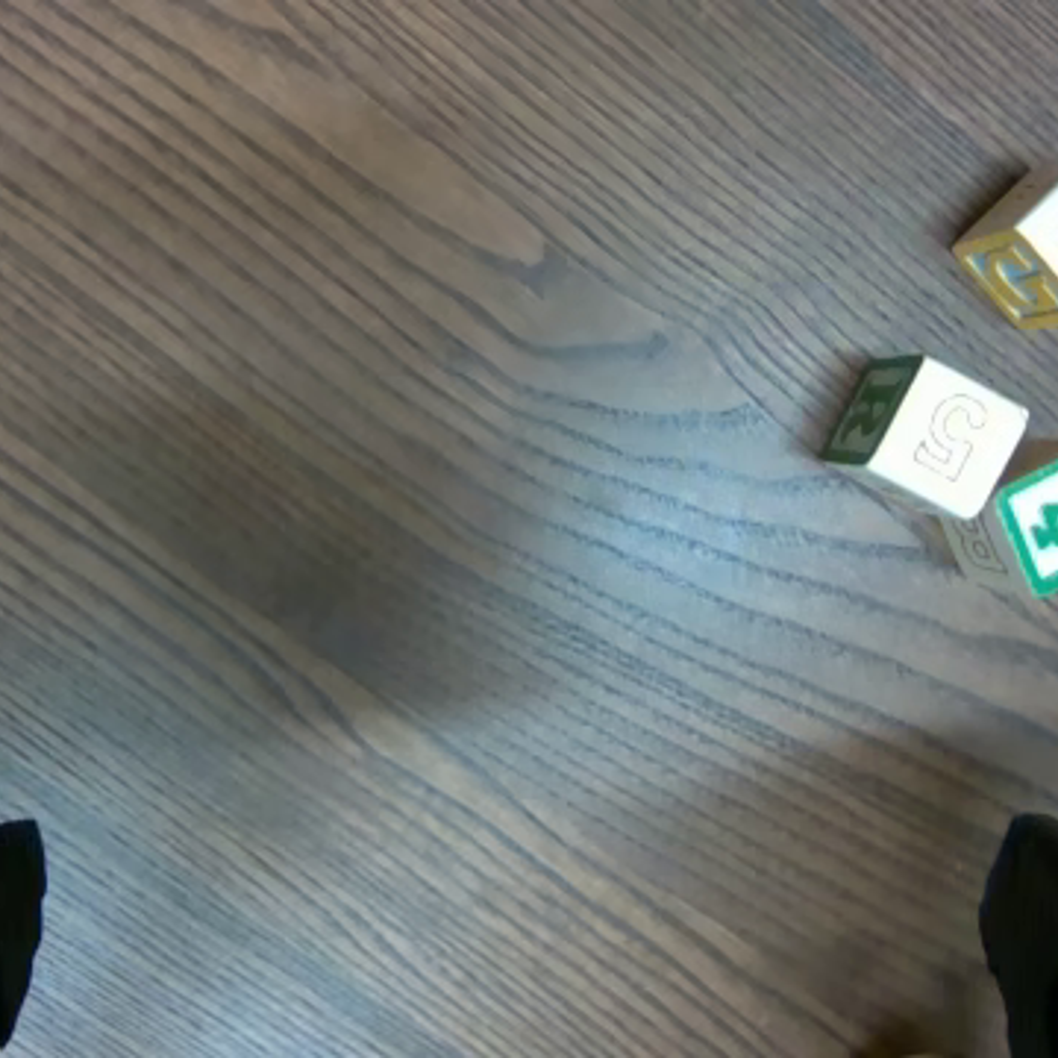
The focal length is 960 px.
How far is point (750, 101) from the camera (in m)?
0.244
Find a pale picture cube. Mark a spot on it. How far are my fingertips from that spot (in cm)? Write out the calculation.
Where the fingertips would meet: pixel (466, 869), depth ≈ 9.5 cm
Pale picture cube: pixel (927, 436), depth ≈ 22.5 cm
Forward = object depth - fingertip depth = 22.5 - 9.5 = 13.0 cm
Right of the fingertips ≈ 10.8 cm
Down from the fingertips ≈ -5.6 cm
Distance = √(forward² + right² + down²) = √(13.0² + 10.8² + (-5.6)²) = 17.8 cm
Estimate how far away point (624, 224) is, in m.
0.246
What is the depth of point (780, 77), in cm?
24.4
